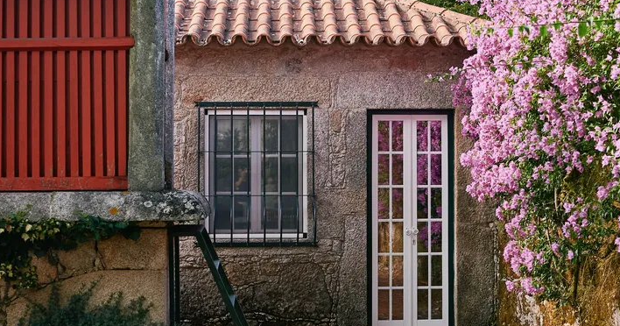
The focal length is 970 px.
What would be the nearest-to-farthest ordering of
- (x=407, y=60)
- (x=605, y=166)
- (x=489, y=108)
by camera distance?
(x=605, y=166) → (x=489, y=108) → (x=407, y=60)

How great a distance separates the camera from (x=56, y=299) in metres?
6.41

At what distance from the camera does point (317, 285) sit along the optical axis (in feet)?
32.5

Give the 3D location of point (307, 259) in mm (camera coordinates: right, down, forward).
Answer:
(-20, 980, 9903)

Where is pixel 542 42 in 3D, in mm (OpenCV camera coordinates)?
(1664, -861, 6844)

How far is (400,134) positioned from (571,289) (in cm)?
319

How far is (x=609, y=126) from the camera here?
557cm

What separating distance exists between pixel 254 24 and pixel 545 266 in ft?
13.4

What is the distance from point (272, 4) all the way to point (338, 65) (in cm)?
125

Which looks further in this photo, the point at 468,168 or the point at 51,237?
the point at 468,168

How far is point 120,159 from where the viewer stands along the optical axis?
6.48 m

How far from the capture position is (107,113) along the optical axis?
21.2ft

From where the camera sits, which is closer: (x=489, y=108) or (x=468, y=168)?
(x=489, y=108)

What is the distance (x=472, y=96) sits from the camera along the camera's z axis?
29.8 feet

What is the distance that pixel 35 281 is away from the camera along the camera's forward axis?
6336mm

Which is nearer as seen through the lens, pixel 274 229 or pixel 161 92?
pixel 161 92

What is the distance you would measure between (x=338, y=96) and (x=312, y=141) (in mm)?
529

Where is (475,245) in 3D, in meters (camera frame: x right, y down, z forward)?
(1.71, 0.85, 9.99)

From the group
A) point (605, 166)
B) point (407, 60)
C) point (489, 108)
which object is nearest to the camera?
point (605, 166)

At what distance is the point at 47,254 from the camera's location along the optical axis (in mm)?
6372

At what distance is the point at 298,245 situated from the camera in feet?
32.5

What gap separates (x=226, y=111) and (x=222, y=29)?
861mm

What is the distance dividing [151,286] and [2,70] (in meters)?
1.73
